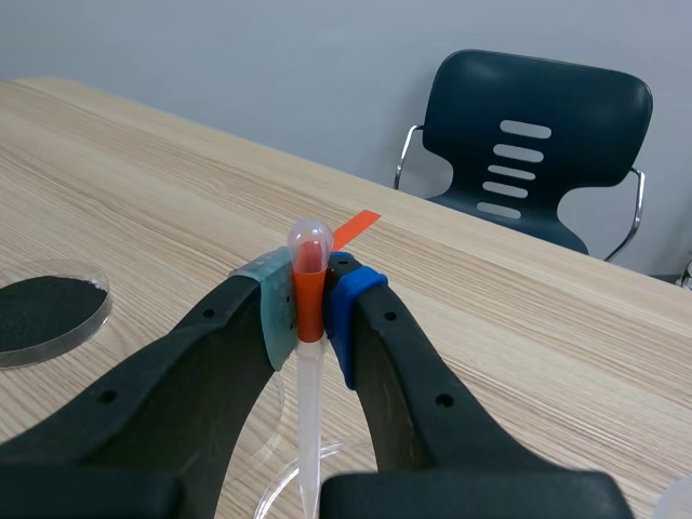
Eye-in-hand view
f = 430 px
Compare the depth of the spot at pixel [376, 497] and the pipette located at [308, 411]; which is closer to the camera?
[1] the pipette located at [308, 411] [2] the spot at pixel [376, 497]

2

The spot at pixel [656, 174] vs the spot at pixel [210, 423]: is the first one farther from the camera?
[1] Yes [2] No

1

Let me know the depth of the spot at pixel [282, 265].
[1] 10.5 cm [2] 20.4 cm

1

